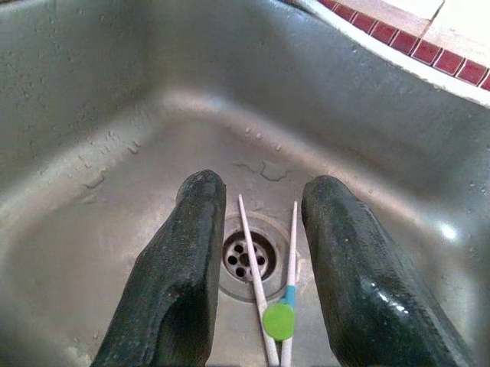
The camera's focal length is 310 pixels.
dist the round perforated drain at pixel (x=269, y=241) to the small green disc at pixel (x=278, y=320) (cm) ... 7.3
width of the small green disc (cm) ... 2.5
